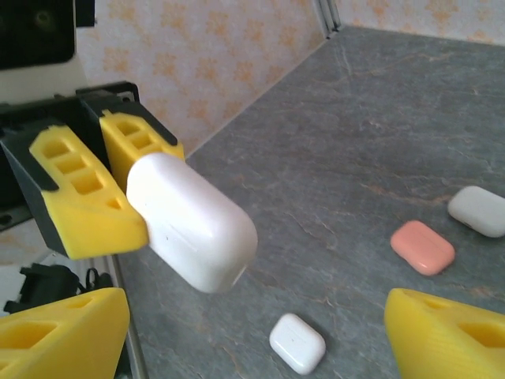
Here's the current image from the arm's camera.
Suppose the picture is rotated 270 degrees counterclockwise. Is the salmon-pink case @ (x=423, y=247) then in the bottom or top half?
Bottom.
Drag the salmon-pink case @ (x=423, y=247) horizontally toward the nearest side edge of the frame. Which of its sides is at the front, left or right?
Right.
